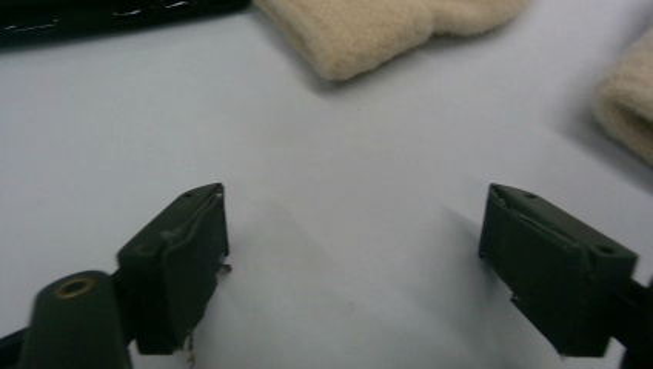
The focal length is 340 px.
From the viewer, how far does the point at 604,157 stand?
0.124m

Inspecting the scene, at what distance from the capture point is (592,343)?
0.061 meters

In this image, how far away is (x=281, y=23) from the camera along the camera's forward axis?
0.475 ft

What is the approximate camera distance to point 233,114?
0.429 feet

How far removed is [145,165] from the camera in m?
0.120

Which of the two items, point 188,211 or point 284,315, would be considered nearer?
point 188,211

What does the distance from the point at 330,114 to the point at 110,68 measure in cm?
9.8

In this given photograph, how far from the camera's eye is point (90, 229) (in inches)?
4.26

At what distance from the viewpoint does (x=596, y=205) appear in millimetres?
114

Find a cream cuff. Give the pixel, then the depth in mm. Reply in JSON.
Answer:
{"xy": [385, 26], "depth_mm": 130}

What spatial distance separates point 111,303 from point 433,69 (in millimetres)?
139

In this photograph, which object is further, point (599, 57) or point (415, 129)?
point (599, 57)

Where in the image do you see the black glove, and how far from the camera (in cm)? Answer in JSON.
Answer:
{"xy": [116, 16], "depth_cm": 15.4}

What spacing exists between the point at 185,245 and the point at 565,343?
0.075 metres

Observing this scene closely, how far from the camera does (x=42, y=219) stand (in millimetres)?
110

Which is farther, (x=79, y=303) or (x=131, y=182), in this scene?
(x=131, y=182)

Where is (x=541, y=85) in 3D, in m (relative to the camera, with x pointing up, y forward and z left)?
(0.042, 0.141, -0.091)

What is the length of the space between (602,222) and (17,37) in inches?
9.60

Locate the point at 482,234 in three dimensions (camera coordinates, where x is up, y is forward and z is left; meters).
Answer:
(-0.014, 0.092, -0.043)
